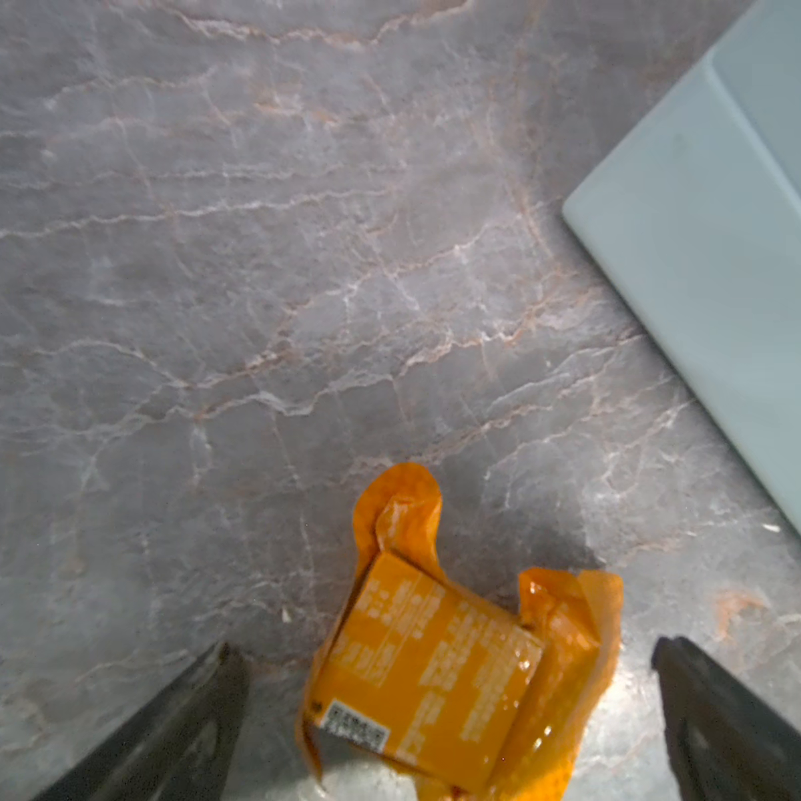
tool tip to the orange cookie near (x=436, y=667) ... 0.6 centimeters
